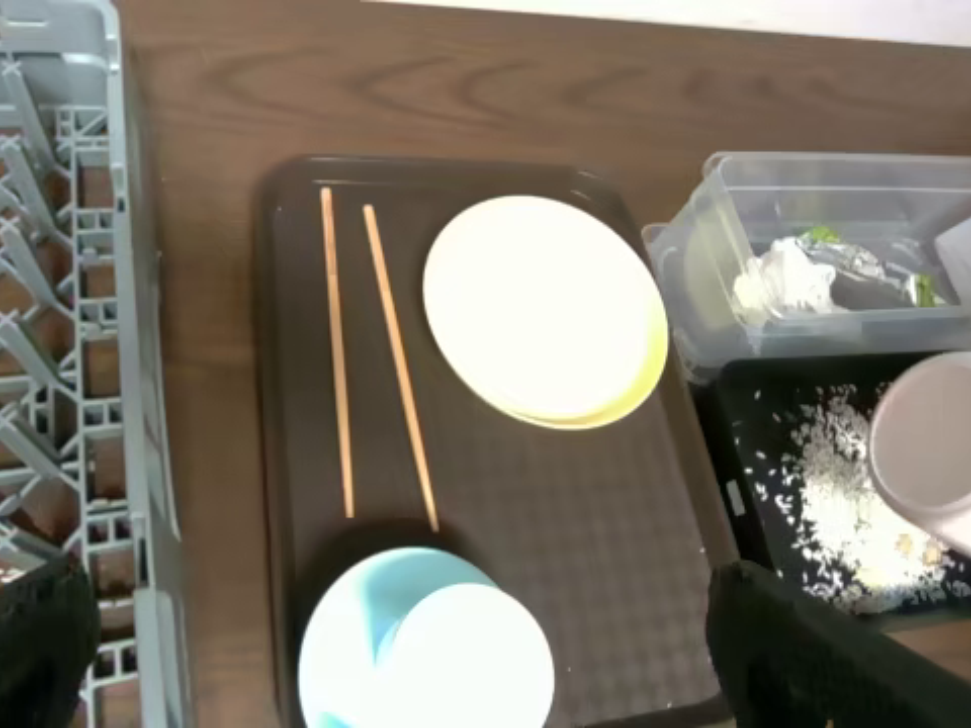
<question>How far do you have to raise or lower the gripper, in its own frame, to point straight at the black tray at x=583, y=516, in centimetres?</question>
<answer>down by 20.6 centimetres</answer>
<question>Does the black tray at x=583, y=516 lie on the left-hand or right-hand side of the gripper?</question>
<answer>right</answer>
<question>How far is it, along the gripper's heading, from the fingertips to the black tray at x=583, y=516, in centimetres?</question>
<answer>27.2 centimetres</answer>
